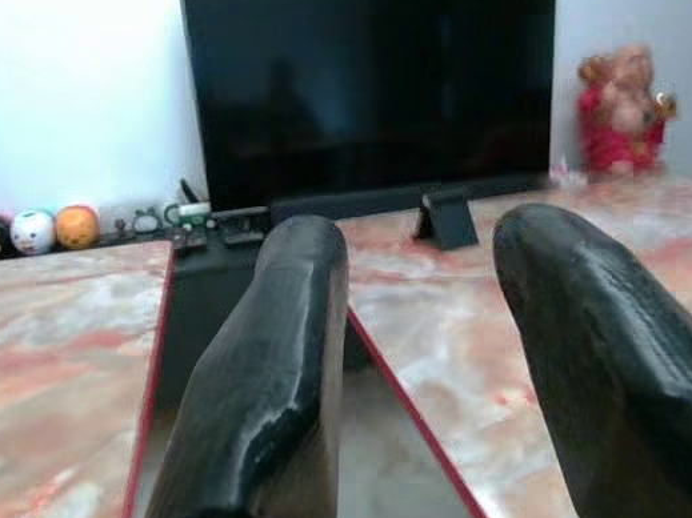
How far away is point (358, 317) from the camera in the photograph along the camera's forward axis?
1.875 feet

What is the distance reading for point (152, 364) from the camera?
514mm

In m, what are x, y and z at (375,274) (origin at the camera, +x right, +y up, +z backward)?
(0.037, -0.021, -0.685)

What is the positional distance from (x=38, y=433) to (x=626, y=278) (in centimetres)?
46.4

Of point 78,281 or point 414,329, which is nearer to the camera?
point 414,329

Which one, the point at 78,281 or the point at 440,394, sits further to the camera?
the point at 78,281

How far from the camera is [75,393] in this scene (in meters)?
0.47

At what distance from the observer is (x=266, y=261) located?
0.275 feet

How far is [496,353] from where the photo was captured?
47.7 centimetres

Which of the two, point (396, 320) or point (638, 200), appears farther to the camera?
point (638, 200)

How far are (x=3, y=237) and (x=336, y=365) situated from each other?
1637 mm

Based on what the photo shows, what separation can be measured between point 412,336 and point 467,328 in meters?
0.06

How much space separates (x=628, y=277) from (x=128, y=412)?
44.3 centimetres

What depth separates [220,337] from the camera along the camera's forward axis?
69 millimetres

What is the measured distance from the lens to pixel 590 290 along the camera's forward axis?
0.07m

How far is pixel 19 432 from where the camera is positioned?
16.72 inches

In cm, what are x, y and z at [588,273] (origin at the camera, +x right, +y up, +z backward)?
(3.2, -0.2, -7.0)
